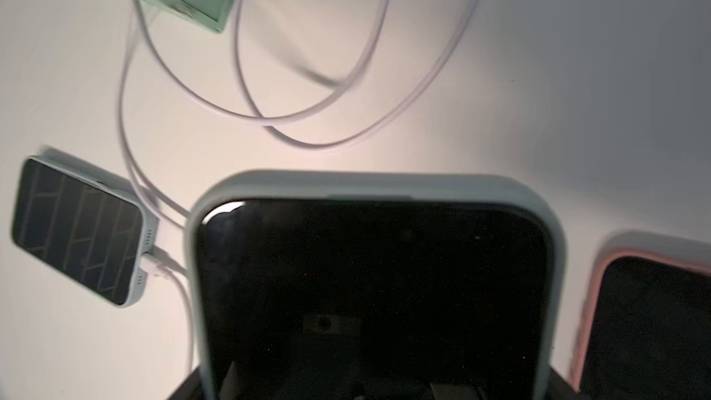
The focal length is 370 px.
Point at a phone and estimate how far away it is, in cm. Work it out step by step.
Position in the image: (82, 225)
Edges: (63, 273), (103, 181)
Span in the image = sqrt((103 - 63)^2 + (273 - 181)^2) = 100 px
Real span: about 7.6 cm
Distance from the camera = focal length * real span / span in the image = 370 * 7.6 / 100 = 28.1 cm
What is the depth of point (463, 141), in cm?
19.4
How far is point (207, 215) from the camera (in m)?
0.063
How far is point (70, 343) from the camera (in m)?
0.290
